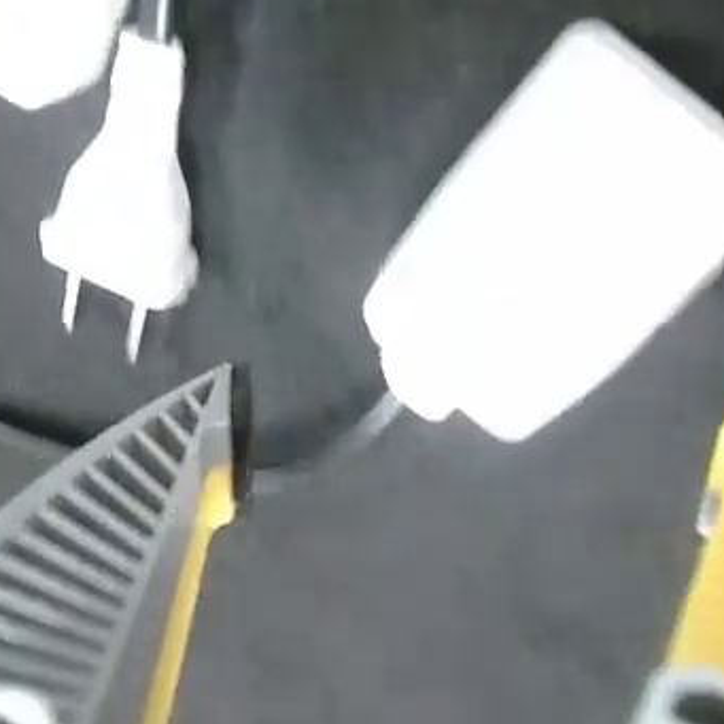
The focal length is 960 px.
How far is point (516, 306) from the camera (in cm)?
12.8
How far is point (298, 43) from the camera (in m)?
0.145
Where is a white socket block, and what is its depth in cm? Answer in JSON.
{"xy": [570, 266], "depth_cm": 12.4}
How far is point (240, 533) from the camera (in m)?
0.180
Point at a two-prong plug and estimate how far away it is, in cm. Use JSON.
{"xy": [126, 200], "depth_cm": 15.3}
